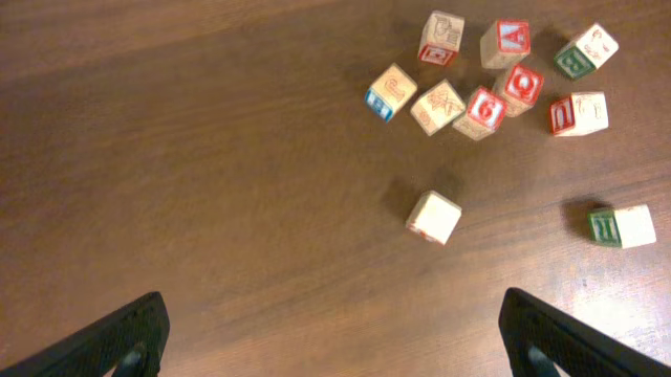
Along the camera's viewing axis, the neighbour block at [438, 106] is 30.1 centimeters out.
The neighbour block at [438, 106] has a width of 4.0 centimeters.
